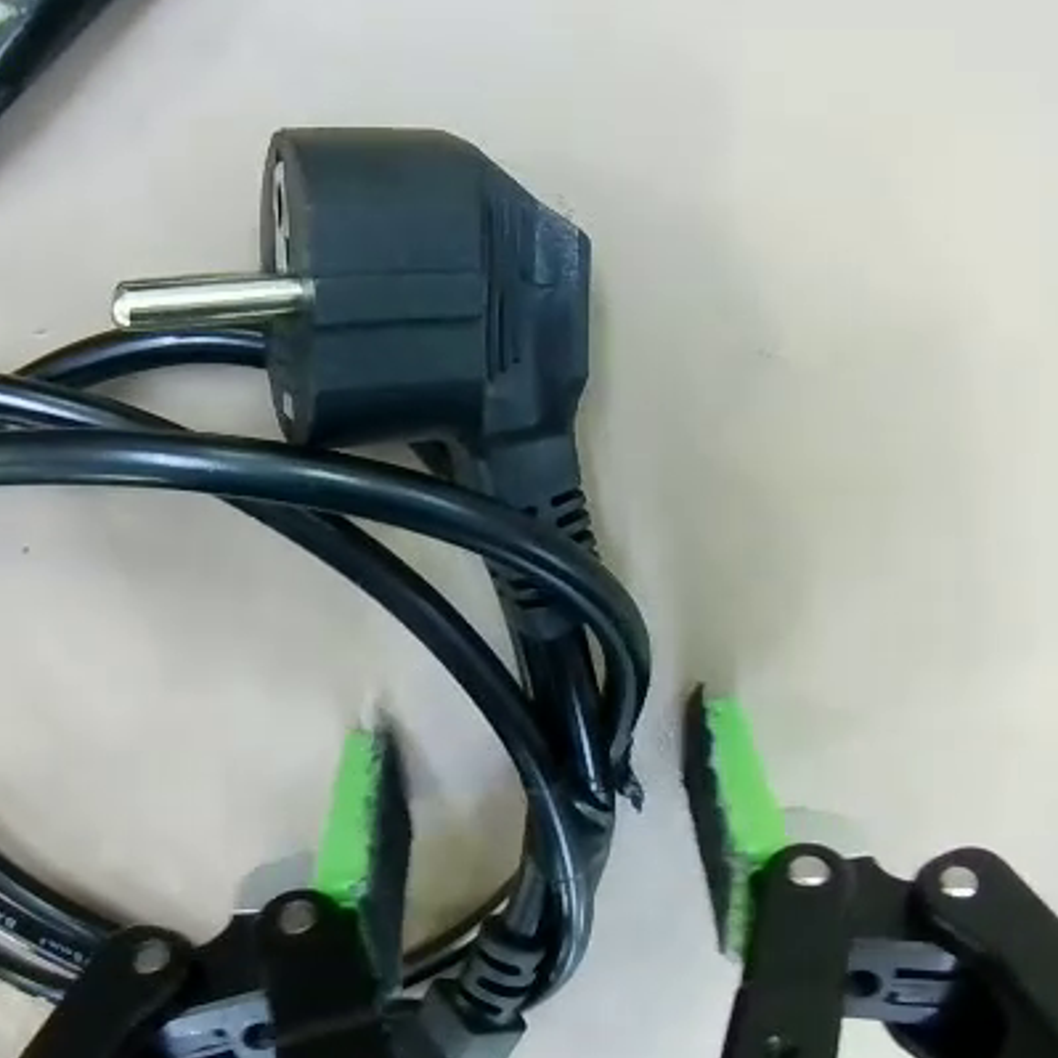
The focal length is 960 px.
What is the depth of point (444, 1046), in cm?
14.9
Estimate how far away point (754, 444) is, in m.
0.130
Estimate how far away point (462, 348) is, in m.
0.099
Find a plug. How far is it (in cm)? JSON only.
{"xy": [417, 298], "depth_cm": 9.6}
